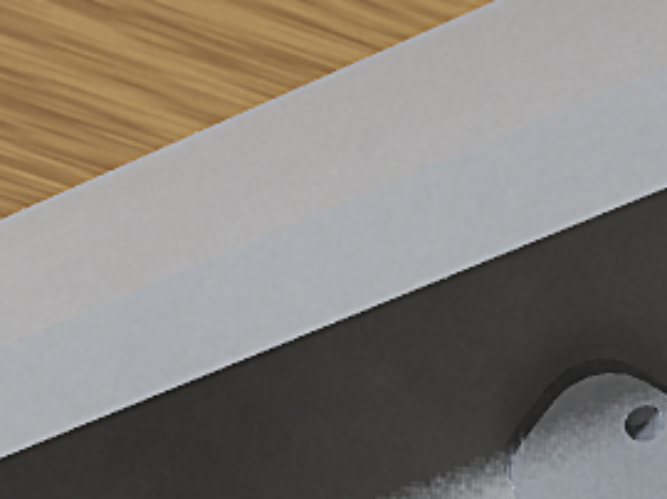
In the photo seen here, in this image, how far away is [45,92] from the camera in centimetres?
11.4

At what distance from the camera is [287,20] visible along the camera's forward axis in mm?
112

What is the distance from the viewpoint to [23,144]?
0.378 ft

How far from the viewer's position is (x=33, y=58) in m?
0.113

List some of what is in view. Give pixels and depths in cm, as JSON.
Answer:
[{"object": "tray", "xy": [379, 423], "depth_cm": 12.2}]

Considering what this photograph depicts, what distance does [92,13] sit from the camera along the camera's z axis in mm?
111

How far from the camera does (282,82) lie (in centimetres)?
11.4

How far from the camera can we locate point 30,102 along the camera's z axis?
114mm

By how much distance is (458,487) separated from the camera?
4.89 inches
